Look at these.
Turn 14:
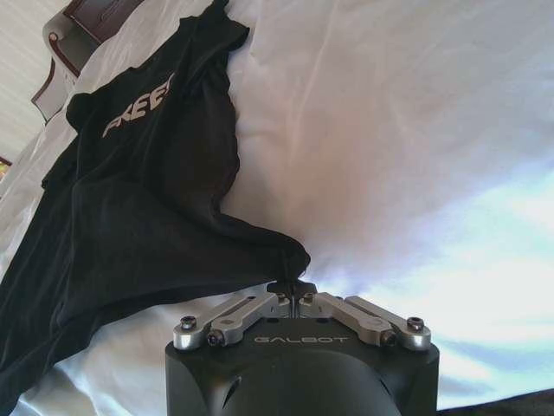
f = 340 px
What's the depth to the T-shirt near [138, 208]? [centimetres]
Roughly 32.4 centimetres
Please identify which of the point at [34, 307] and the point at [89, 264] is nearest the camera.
The point at [89, 264]
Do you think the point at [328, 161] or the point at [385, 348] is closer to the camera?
The point at [385, 348]
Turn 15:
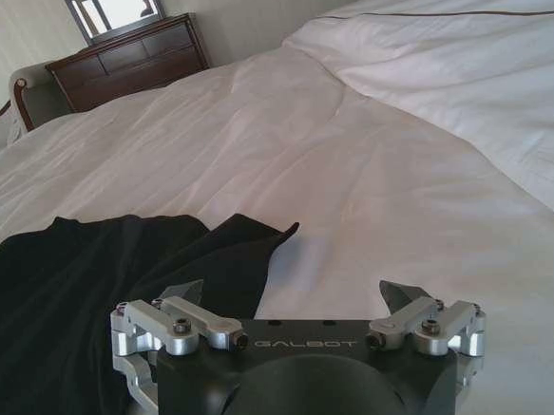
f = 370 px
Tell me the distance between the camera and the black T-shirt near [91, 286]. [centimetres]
Roughly 35.5 centimetres
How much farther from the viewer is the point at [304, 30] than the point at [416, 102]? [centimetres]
Roughly 85.8 centimetres
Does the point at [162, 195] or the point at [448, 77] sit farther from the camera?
The point at [162, 195]
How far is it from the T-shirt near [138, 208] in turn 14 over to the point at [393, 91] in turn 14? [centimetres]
Roughly 24.5 centimetres
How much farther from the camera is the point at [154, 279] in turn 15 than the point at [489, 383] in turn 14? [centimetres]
13.1 centimetres
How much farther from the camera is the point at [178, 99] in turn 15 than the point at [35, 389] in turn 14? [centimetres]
75.1 centimetres
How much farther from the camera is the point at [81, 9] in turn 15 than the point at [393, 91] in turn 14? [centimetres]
270.1 centimetres
